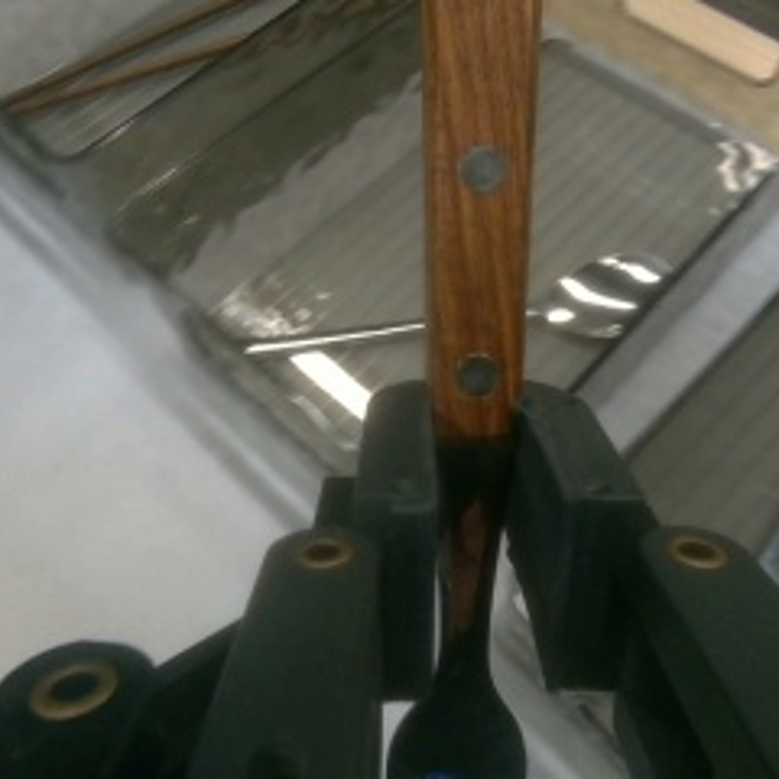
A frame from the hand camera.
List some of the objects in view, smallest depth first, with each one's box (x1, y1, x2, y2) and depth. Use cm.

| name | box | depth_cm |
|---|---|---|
| metal spoon | [240, 253, 672, 357] | 30.2 |
| wooden chopstick | [0, 0, 253, 110] | 36.6 |
| wooden chopstick | [6, 36, 247, 114] | 37.5 |

